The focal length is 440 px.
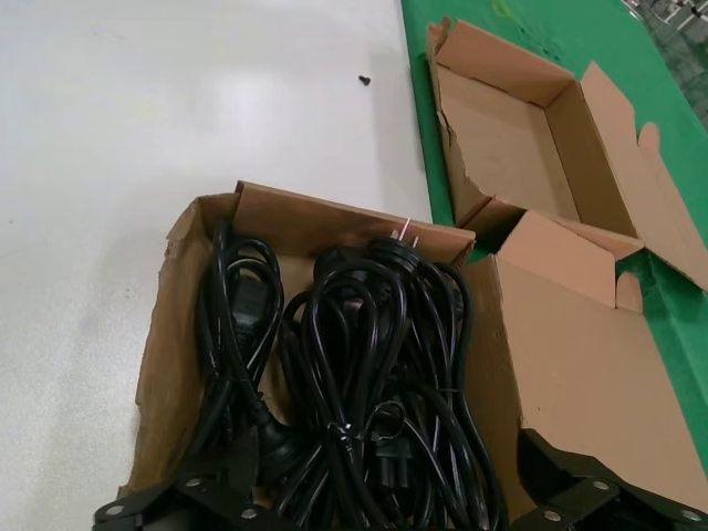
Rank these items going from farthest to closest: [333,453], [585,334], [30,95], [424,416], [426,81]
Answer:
[426,81] → [585,334] → [30,95] → [424,416] → [333,453]

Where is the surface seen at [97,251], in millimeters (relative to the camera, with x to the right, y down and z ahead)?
(-160, -10, 267)

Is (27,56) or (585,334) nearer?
(27,56)

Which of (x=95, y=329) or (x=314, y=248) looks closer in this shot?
(x=95, y=329)

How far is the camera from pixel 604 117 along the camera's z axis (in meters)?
0.538

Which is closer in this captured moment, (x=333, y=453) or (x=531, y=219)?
(x=333, y=453)

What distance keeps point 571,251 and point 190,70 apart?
0.364 meters

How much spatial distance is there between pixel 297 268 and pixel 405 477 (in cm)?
15.5

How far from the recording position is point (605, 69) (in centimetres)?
70.6

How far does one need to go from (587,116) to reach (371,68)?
0.842ft

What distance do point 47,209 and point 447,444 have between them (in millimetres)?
276

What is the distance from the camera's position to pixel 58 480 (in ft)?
0.689

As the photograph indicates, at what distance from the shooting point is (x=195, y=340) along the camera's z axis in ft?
0.818

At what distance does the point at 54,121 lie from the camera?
0.296 meters

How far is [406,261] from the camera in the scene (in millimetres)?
270

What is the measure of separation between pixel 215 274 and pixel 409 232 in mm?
136

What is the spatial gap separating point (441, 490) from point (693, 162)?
0.717 meters

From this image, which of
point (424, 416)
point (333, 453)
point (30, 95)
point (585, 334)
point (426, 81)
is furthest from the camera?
point (426, 81)

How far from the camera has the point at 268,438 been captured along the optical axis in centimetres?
21.9

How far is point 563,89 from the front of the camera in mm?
532

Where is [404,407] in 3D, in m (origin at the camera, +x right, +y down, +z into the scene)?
(0.027, 0.077, 0.240)

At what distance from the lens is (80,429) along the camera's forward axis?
22.2cm

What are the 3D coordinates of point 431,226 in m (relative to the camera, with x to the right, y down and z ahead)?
(0.054, -0.030, 0.312)
